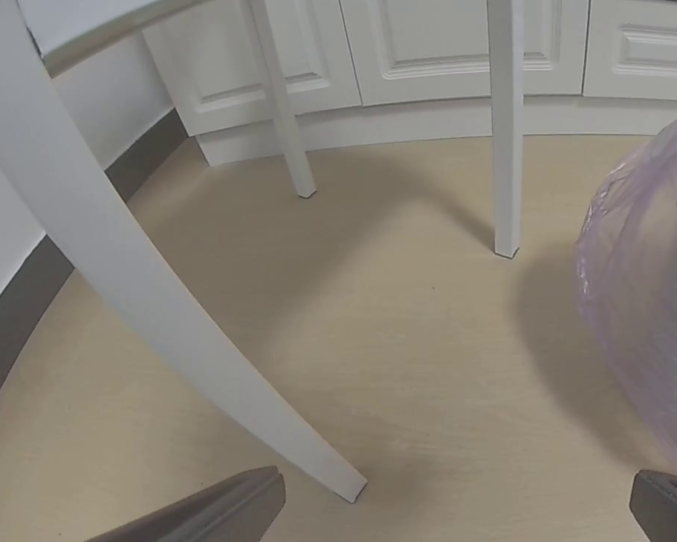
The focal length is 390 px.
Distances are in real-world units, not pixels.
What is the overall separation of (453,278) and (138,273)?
38.1 centimetres

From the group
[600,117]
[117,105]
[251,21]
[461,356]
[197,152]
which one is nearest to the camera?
[461,356]

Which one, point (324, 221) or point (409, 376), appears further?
point (324, 221)

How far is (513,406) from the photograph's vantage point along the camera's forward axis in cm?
32.0

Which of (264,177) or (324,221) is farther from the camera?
(264,177)

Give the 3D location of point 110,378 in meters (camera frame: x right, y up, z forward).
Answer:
(-0.328, -0.143, 0.519)

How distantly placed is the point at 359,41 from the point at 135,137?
24.84 inches

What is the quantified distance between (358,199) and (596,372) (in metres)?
0.45

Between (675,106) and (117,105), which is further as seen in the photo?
(117,105)

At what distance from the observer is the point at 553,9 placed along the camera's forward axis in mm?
473

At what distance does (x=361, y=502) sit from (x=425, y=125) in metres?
0.64

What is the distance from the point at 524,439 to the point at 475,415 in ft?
0.17

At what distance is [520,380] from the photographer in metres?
0.34

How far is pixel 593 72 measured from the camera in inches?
20.41

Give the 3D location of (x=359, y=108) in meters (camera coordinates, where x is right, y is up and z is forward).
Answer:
(0.029, 0.307, 0.712)

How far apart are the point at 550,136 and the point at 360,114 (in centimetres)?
36.6

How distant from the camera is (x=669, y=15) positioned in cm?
39.8

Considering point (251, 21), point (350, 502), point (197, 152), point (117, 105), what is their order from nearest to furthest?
point (350, 502) → point (251, 21) → point (117, 105) → point (197, 152)

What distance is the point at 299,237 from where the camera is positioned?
0.60m

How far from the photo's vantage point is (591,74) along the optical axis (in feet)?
1.71

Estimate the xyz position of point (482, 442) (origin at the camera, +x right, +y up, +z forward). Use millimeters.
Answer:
(123, -155, 308)

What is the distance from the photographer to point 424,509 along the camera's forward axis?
28.6 centimetres

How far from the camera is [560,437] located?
0.929 feet
